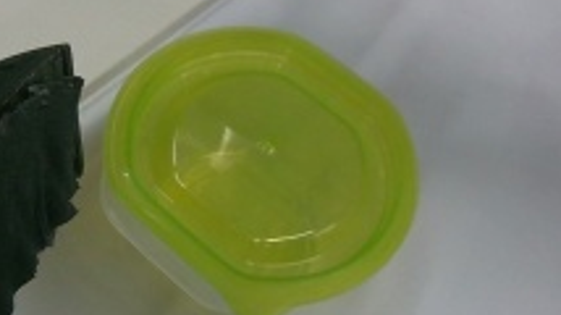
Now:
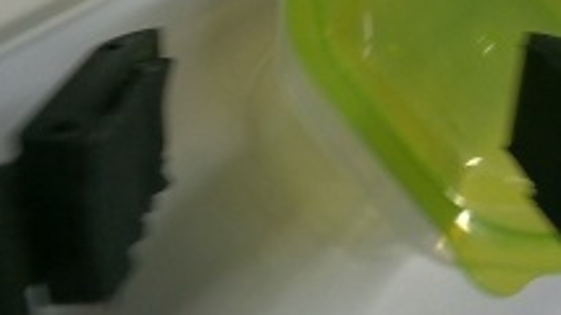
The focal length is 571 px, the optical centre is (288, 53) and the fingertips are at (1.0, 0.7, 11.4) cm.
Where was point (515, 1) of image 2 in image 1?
[295, 107]
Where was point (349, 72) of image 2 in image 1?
[157, 196]
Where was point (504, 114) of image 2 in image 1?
[287, 199]
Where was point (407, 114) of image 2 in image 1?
[203, 214]
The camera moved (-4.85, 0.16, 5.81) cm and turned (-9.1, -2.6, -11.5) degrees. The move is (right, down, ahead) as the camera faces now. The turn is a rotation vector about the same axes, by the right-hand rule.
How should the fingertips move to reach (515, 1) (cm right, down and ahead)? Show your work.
Same point in image 1: (295, 107)
Lens distortion: small
Corrected for the turn = (295, 107) rotated by (9.1, 2.6, 11.5) degrees = (319, 20)
Parallax in x = 319 - 515 = -196 px
Pixels from centre = 319 - 288 = 31 px
Depth = (focal length * move right - pixels from centre * move ahead) / parallax = (571 * (-4.85) - 31 * 5.81) / (-196) = (-2769.35 - 180.11) / (-196) = -2949.46 / (-196) = 15.0 cm
Right of the camera = (x - centre x) * depth / focal length = (515 - 288) * 15.0 / 571 = 6.0 cm
Down from the camera = (y - centre y) * depth / focal length = (1 - 53) * 15.0 / 571 = -1.4 cm
Offset = (right, down, depth) - fingertips = (6.0, -1.4, 15.0) - (1.0, 0.7, 11.4) = (5.0, -2.1, 3.6) cm
Between the fingers? no
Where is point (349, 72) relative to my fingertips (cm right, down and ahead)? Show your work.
Same point in image 1: (157, 196)
Lens distortion: small
Corrected for the turn = (157, 196) rotated by (9.1, 2.6, 11.5) degrees = (171, 77)
Parallax in x = 171 - 349 = -178 px
Pixels from centre = 171 - 288 = -117 px
Depth = (focal length * move right - pixels from centre * move ahead) / parallax = (571 * (-4.85) - (-117) * 5.81) / (-178) = (-2769.35 - (-679.77)) / (-178) = -2089.58 / (-178) = 11.7 cm
Right of the camera = (x - centre x) * depth / focal length = (349 - 288) * 11.7 / 571 = 1.2 cm
Down from the camera = (y - centre y) * depth / focal length = (72 - 53) * 11.7 / 571 = 0.4 cm
Offset = (right, down, depth) - fingertips = (1.2, 0.4, 11.7) - (1.0, 0.7, 11.4) = (0.2, -0.3, 0.3) cm
Between the fingers? yes
